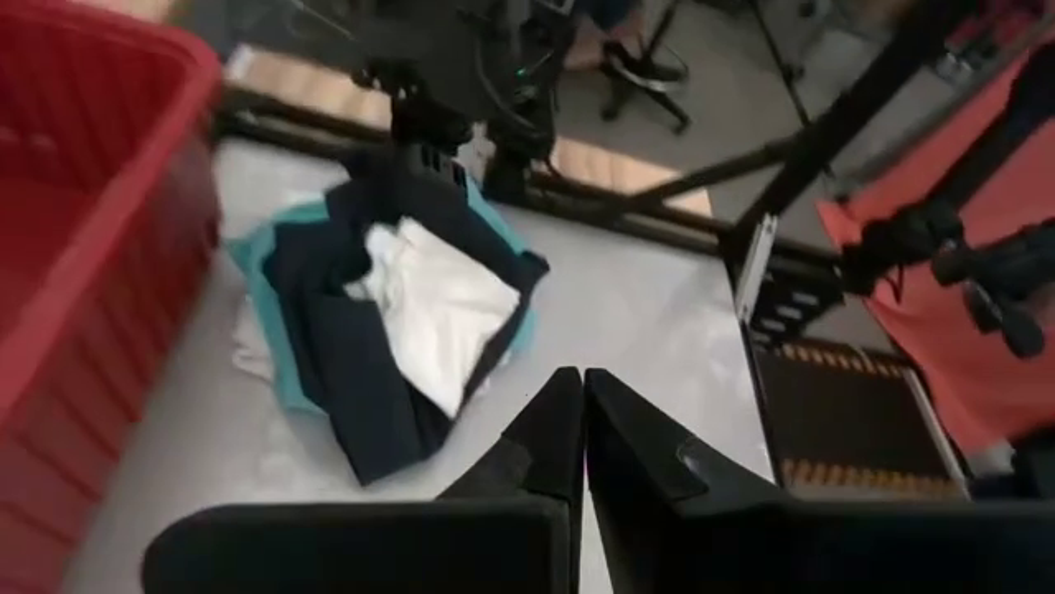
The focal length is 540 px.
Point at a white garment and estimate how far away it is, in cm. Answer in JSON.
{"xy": [445, 299], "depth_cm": 48.7}
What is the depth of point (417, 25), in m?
0.38
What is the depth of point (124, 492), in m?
0.43
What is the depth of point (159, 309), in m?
0.43
